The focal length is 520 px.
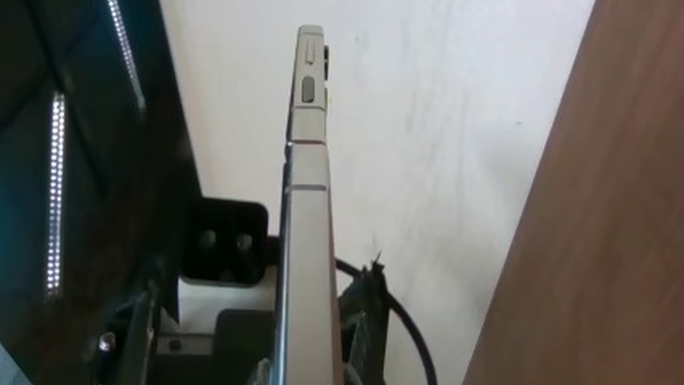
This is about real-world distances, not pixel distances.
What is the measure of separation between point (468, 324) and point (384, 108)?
1.343 feet

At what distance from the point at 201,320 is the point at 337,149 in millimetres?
355

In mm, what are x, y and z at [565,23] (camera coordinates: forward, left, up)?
(475, -200, 151)

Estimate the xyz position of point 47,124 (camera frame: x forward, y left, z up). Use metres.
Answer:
(0.545, 0.318, 0.074)

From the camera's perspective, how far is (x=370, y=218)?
25.33 inches

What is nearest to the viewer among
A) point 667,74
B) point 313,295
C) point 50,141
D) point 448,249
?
point 313,295

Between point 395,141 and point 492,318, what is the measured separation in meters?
0.32

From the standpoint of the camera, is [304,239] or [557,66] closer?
[304,239]

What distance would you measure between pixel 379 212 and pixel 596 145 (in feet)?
0.84

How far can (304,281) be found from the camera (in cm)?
8.6

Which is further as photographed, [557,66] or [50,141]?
[50,141]

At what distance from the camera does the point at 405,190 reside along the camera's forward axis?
612 mm

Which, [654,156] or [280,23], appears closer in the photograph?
[654,156]

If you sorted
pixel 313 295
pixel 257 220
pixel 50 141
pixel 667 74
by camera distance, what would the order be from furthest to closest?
pixel 50 141 > pixel 667 74 > pixel 257 220 > pixel 313 295

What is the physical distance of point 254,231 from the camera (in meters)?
0.27

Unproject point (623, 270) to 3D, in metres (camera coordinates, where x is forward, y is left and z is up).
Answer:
(0.410, -0.217, -0.060)

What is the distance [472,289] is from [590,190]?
304 mm

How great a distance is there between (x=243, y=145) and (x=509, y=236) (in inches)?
13.74

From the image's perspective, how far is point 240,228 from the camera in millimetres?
268

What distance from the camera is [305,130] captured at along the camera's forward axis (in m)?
0.12

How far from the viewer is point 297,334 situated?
0.08 metres

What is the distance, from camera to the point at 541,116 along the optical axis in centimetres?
54.2

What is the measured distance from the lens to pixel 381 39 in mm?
486
